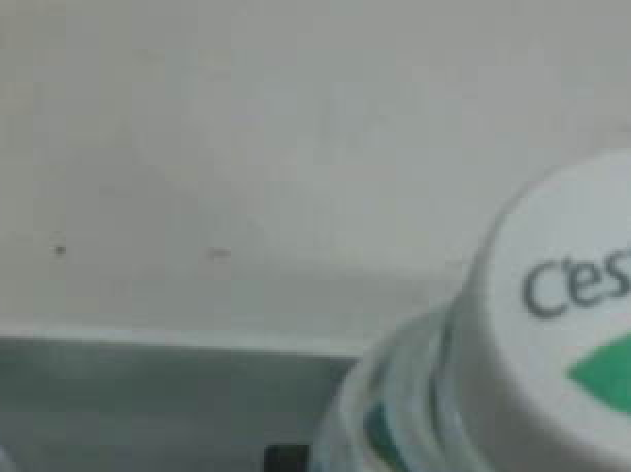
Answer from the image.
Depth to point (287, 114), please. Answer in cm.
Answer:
32.6
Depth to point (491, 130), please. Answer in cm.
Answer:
32.8
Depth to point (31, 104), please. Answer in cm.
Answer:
32.3
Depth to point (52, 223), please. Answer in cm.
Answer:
30.9
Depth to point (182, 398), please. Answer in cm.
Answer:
24.4
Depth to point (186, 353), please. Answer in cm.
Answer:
22.0
